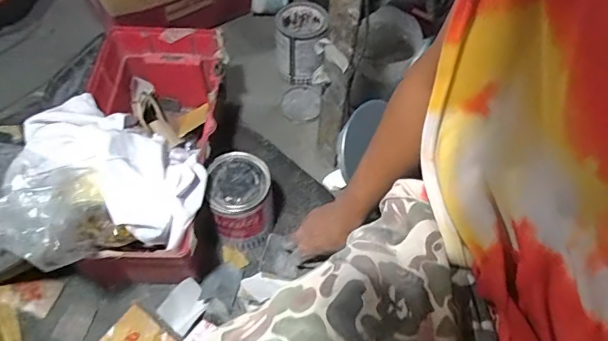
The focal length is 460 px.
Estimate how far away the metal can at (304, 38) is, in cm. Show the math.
Edges: (301, 2), (301, 84)
Real size ≈ 16.7 cm
Apparent size = 84 − 2 = 82 px
Depth = focal length × real size / apparent size = 460 × 16.7 / 82 = 93.7 cm
